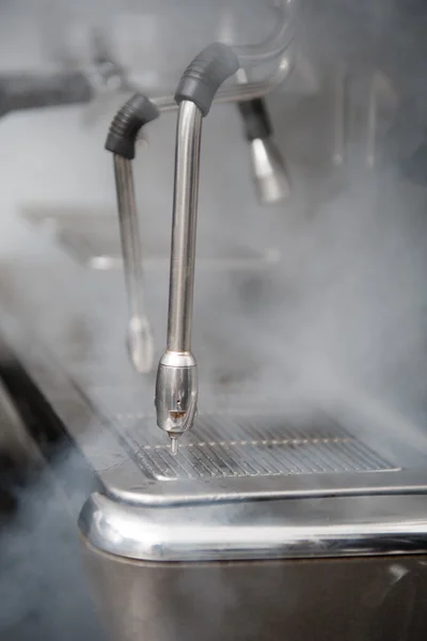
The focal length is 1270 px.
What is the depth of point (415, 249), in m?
0.750
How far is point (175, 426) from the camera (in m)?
0.582
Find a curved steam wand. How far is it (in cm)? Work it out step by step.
Position in the image: (184, 241)
Edges: (171, 450), (209, 46)
Apparent size = sqrt((209 - 171)^2 + (450 - 46)^2) = 406 px
Actual size: about 18.4 cm
Depth = focal length * actual size / apparent size = 1270 * 18.4 / 406 = 57.6 cm
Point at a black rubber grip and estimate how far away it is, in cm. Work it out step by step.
Position in the image: (207, 76)
Edges: (178, 104), (230, 47)
Apparent size = sqrt((230 - 178)^2 + (104 - 47)^2) = 77 px
Actual size: about 3.5 cm
Depth = focal length * actual size / apparent size = 1270 * 3.5 / 77 = 57.7 cm
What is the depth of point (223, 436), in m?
0.719
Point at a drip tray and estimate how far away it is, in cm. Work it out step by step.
Position in the image: (251, 450)
Edges: (129, 446), (398, 467)
Apparent size = sqrt((398 - 129)^2 + (467 - 446)^2) = 270 px
Actual size: about 14.6 cm
Depth = focal length * actual size / apparent size = 1270 * 14.6 / 270 = 68.7 cm
